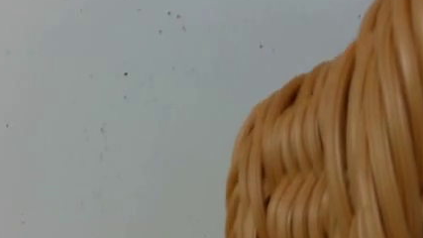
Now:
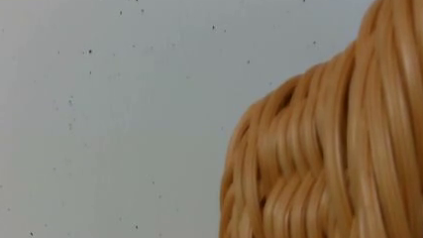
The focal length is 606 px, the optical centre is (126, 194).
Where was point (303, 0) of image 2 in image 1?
[355, 15]
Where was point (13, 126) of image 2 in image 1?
[38, 156]
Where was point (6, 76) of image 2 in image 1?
[31, 102]
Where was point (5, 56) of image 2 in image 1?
[30, 79]
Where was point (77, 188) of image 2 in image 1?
[107, 224]
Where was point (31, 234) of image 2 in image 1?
out of view
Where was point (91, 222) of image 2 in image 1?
out of view
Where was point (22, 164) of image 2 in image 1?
[47, 198]
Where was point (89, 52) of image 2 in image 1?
[122, 73]
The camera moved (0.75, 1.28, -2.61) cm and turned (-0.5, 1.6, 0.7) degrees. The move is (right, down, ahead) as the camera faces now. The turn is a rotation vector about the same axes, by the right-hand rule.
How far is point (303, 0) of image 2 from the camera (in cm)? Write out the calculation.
In image 1: (355, 15)
Lens distortion: small
Without the rotation = (355, 15) rotated by (0.5, -1.6, -0.7) degrees = (334, 8)
Shift in x = 334 − 303 = 31 px
Pixels from centre = 334 − 126 = 208 px
Depth = (focal length × move right − pixels from centre × move ahead) / shift = (606 × 0.75 − 208 × (-2.61)) / 31 = (454.5 − (-542.88)) / 31 = 997.38 / 31 = 32.2 cm
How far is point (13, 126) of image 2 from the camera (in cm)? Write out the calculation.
In image 1: (38, 156)
Lens distortion: small
Without the rotation = (38, 156) rotated by (0.5, -1.6, -0.7) degrees = (20, 152)
Shift in y = 152 − 126 = 26 px
Pixels from centre = 152 − 194 = -42 px
Depth = (focal length × move down − pixels from centre × move ahead) / shift = (606 × 1.28 − (-42) × (-2.61)) / 26 = (775.68 − 109.62) / 26 = 666.06 / 26 = 25.6 cm
